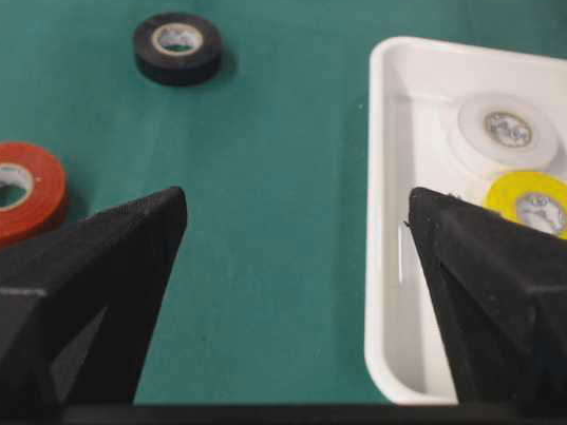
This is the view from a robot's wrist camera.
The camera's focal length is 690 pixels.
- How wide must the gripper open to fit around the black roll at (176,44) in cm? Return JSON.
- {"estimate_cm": 6.3}
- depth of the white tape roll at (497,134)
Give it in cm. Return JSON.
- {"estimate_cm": 51.7}
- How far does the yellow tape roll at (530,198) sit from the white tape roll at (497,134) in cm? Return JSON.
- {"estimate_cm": 7.5}
